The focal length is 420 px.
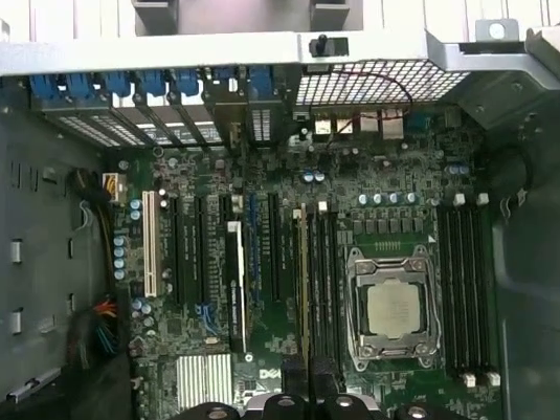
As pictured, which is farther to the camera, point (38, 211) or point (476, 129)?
point (476, 129)

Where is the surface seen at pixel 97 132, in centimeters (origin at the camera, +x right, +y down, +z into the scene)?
(-13.0, -5.5, 29.6)

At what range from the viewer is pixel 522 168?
31.0 centimetres

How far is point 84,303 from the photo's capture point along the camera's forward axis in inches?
12.01

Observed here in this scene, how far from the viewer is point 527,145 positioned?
30.3 centimetres

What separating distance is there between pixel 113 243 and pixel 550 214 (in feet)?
1.095

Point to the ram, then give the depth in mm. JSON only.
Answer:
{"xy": [305, 272], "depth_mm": 343}

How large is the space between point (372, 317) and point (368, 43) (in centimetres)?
22.0

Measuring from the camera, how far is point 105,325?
12.17 inches

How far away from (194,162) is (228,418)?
0.273 meters

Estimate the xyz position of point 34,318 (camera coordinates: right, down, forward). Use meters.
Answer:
(-0.144, 0.064, 0.241)

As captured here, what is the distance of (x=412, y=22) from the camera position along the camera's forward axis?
1.262ft

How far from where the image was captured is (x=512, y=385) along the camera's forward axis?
335 mm

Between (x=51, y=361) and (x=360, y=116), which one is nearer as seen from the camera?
(x=51, y=361)

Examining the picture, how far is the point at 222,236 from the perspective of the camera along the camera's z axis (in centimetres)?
34.8

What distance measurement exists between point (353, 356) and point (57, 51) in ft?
0.982

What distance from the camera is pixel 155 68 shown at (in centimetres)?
20.6

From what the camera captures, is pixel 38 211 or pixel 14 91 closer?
pixel 14 91

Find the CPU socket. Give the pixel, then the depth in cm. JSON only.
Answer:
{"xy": [393, 304], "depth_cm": 34.2}
